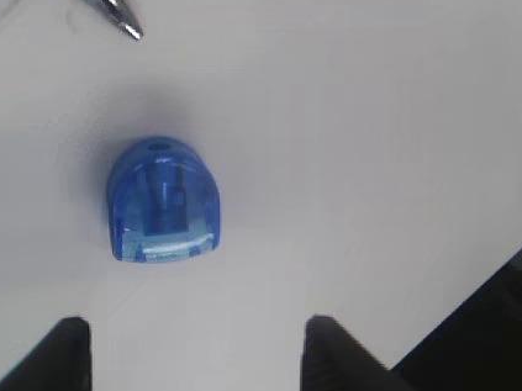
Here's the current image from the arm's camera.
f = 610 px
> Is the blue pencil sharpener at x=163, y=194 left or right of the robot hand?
left
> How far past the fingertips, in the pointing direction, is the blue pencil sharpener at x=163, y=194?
7.5cm
